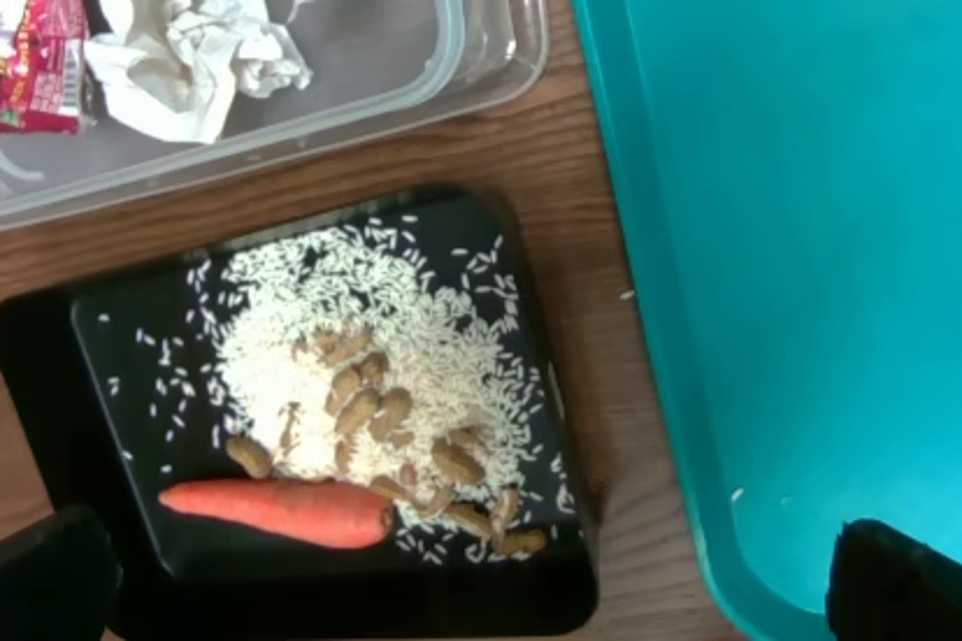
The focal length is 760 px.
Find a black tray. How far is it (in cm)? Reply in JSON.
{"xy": [226, 581], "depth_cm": 40.3}
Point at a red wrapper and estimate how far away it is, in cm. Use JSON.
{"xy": [24, 31], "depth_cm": 33.0}
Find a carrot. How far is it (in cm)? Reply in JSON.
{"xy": [335, 514], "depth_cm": 34.5}
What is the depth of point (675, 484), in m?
0.311
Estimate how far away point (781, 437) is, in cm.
29.1
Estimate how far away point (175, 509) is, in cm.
40.1
